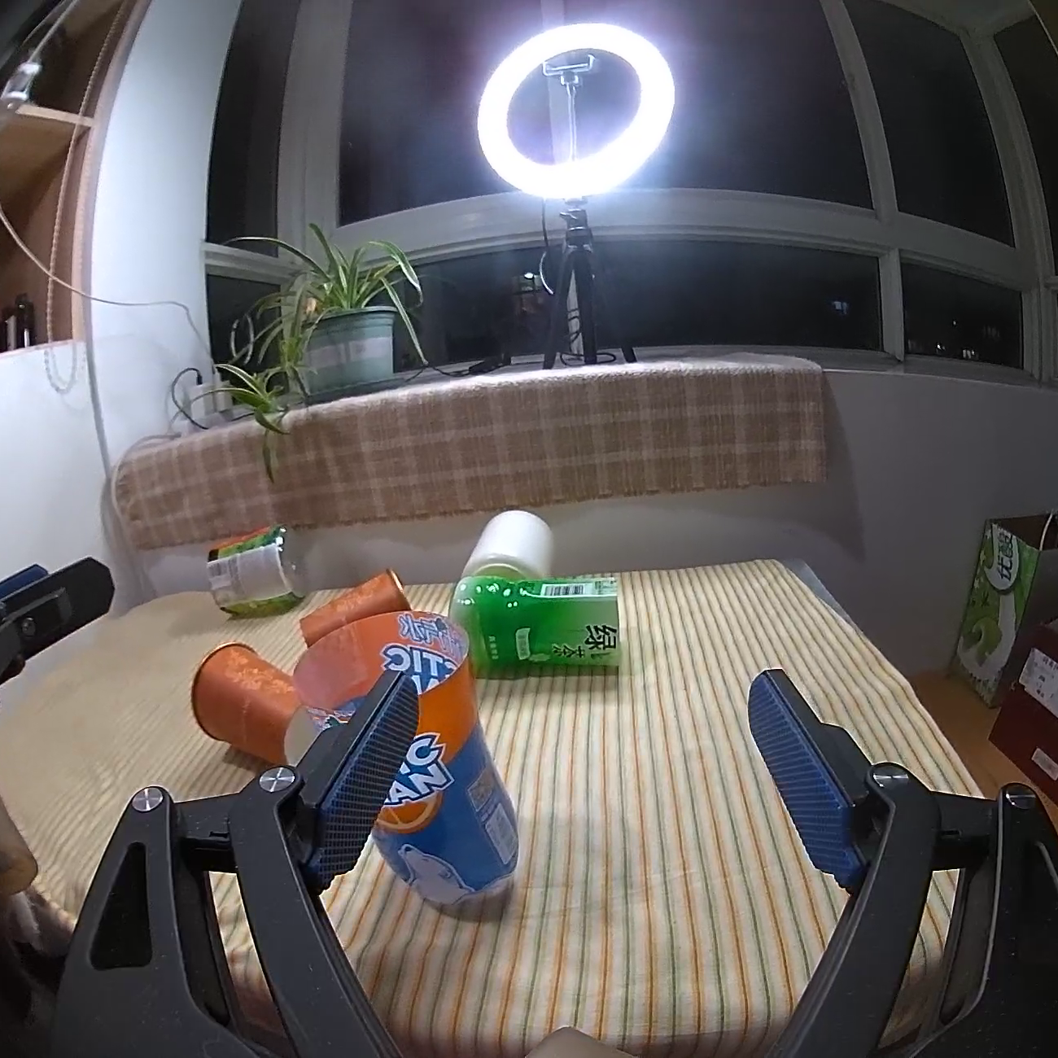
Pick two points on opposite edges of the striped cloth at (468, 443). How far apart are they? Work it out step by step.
True span: about 13.5 cm
Edge pixels: (462, 379), (475, 511)
Apparent span = sqrt((475 - 462)^2 + (511 - 379)^2) = 133 px
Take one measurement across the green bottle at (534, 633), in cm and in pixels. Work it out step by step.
True span: about 5.8 cm
Edge pixels: (534, 581), (534, 663)
Apparent span = 663 - 581 = 82 px
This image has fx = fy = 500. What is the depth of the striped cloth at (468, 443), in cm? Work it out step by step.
Depth = focal length * true span / apparent span = 500 * 13.5 / 133 = 50.8 cm
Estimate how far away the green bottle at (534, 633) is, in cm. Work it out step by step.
Depth = focal length * true span / apparent span = 500 * 5.8 / 82 = 35.4 cm
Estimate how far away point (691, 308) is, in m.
1.163
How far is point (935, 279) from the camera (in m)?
1.075
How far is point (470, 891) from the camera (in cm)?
17.1
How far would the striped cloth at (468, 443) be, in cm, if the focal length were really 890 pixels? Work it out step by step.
Depth = focal length * true span / apparent span = 890 * 13.5 / 133 = 90.3 cm
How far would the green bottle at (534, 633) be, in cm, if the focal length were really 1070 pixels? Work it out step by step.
Depth = focal length * true span / apparent span = 1070 * 5.8 / 82 = 75.7 cm
